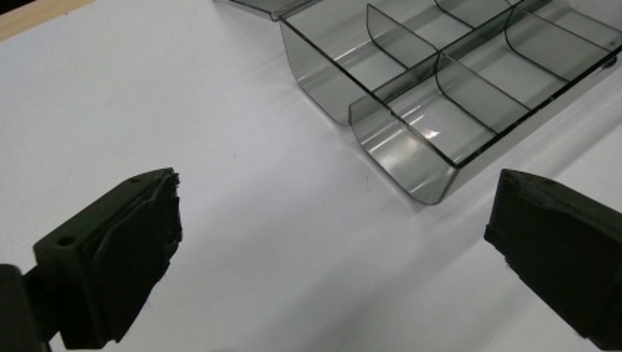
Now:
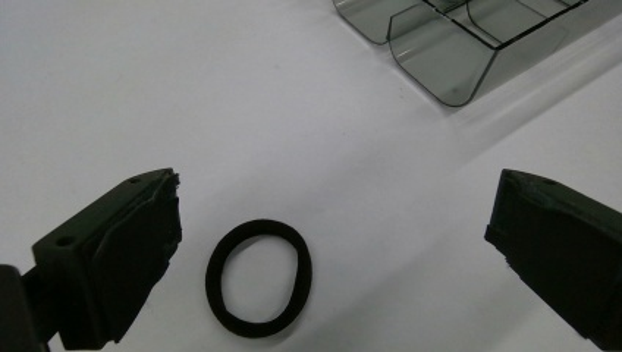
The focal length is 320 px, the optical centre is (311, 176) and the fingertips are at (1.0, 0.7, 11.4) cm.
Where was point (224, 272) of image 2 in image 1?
out of view
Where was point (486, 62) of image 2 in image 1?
[449, 176]
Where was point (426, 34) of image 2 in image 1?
[385, 123]
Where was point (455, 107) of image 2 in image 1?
[426, 205]
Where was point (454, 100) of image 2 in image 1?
[424, 197]
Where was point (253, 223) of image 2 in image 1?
out of view
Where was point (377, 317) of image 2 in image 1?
out of view
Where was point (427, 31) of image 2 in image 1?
[385, 120]
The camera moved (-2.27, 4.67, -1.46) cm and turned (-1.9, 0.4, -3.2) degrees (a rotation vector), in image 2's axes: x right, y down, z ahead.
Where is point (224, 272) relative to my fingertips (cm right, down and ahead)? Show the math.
Same point in image 1: out of view, so can't triangulate
Depth ≈ 13.9 cm
Right of the camera = (x − centre x) × depth ÷ focal length = (224 − 311) × 13.9 ÷ 320 = -3.8 cm
Down from the camera = (y − centre y) × depth ÷ focal length = (272 − 176) × 13.9 ÷ 320 = 4.2 cm
From the fingertips = (right, down, depth) − fingertips = (-3.8, 4.2, 13.9) − (1.0, 0.7, 11.4) = (-4.8, 3.5, 2.5) cm
Between the fingers? no
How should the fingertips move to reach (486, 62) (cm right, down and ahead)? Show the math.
Same point in image 1: (449, 176)
Lens distortion: small
Without the rotation = (449, 176) rotated by (1.9, -0.4, 3.2) degrees = (446, 173)
Parallax in y = 173 − 62 = 111 px
Pixels from centre = 173 − 176 = -3 px
Depth = (focal length × move down − pixels from centre × move ahead) ÷ parallax = (320 × 4.67 − (-3) × (-1.46)) ÷ 111 = (1494.4 − 4.38) ÷ 111 = 1490.02 ÷ 111 = 13.4 cm
Right of the camera = (x − centre x) × depth ÷ focal length = (486 − 311) × 13.4 ÷ 320 = 7.3 cm
Down from the camera = (y − centre y) × depth ÷ focal length = (62 − 176) × 13.4 ÷ 320 = -4.8 cm
From the fingertips = (right, down, depth) − fingertips = (7.3, -4.8, 13.4) − (1.0, 0.7, 11.4) = (6.3, -5.5, 2.0) cm
Between the fingers? no
